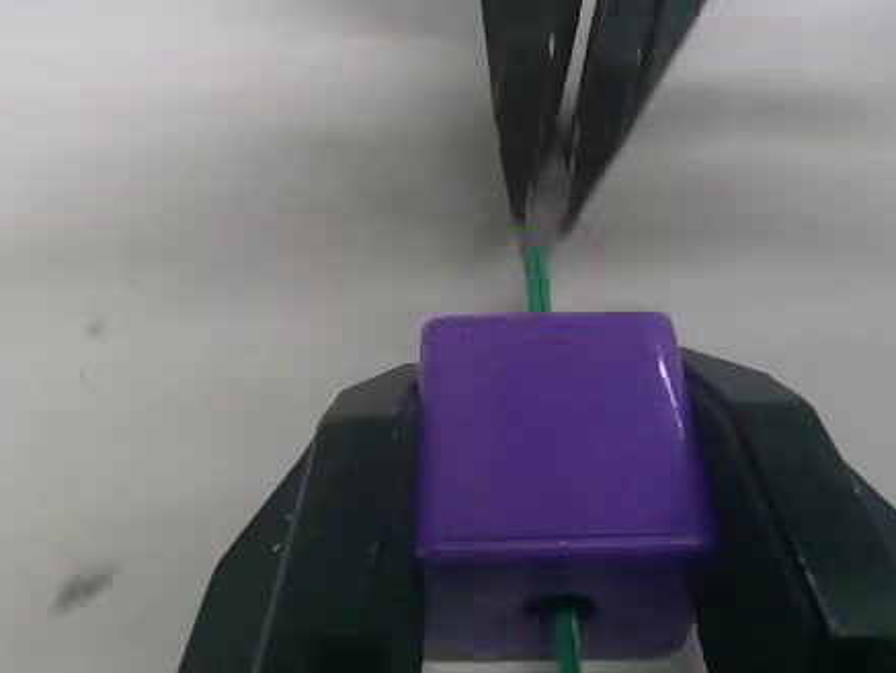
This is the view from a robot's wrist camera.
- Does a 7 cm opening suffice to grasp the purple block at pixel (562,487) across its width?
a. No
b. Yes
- b
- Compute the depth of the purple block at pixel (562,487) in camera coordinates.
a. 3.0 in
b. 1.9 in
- a
